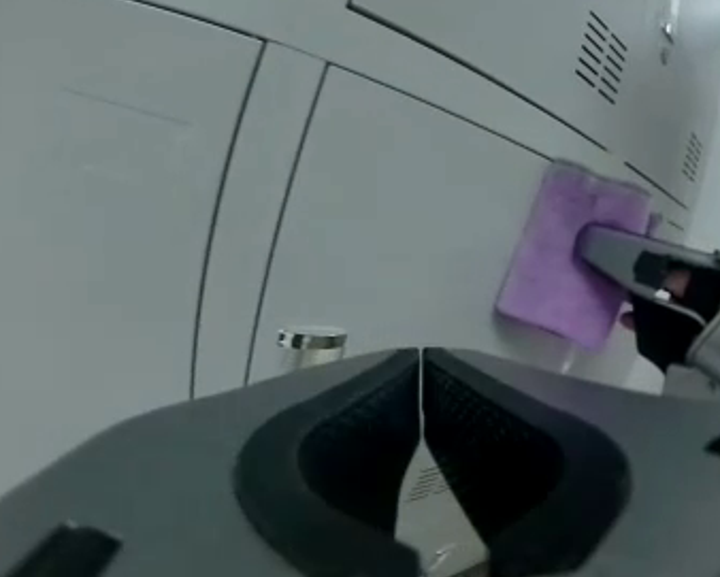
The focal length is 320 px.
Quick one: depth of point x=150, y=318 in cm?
16.8 cm.
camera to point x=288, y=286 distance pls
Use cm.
18.2 cm.
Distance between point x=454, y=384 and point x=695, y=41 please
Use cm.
53.1 cm.
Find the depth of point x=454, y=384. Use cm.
9.3 cm.
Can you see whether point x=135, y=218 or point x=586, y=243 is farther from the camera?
Point x=586, y=243.
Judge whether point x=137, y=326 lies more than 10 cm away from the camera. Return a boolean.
True
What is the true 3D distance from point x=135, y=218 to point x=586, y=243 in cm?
26.4 cm.
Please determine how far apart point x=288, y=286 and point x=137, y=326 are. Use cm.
8.6 cm.
